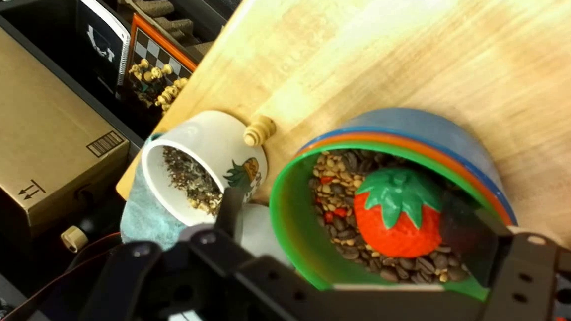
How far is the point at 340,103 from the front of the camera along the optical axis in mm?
223

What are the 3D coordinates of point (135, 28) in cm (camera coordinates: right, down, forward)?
(-44.2, -39.0, 106.2)

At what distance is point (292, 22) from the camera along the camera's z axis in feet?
0.69

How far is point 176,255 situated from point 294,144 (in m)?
0.16

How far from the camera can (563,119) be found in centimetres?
16.9

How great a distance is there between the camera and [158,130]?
0.34 metres

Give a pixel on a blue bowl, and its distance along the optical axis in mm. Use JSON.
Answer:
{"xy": [414, 120], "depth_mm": 180}

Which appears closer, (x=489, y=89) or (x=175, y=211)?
(x=489, y=89)

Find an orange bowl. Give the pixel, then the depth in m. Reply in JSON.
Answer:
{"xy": [389, 136], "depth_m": 0.162}

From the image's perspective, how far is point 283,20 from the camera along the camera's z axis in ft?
0.69

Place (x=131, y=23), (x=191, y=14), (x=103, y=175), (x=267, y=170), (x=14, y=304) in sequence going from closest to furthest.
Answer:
(x=267, y=170)
(x=14, y=304)
(x=103, y=175)
(x=131, y=23)
(x=191, y=14)

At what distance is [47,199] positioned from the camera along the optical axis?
0.73 metres

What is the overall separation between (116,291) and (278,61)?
0.567 feet

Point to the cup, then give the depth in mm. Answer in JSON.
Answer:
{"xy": [226, 149], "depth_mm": 246}

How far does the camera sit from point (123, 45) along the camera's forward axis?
1.13 m

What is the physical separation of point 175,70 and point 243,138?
0.90 m

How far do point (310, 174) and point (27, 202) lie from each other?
0.71 metres

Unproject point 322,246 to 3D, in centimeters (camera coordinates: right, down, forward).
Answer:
(2.4, 5.5, 23.5)

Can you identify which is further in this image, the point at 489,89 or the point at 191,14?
the point at 191,14

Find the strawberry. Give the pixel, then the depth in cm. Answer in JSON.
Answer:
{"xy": [399, 214], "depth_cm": 17.8}

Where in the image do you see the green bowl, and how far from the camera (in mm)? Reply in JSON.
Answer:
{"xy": [295, 226], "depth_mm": 227}

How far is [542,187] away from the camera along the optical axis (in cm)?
18.9
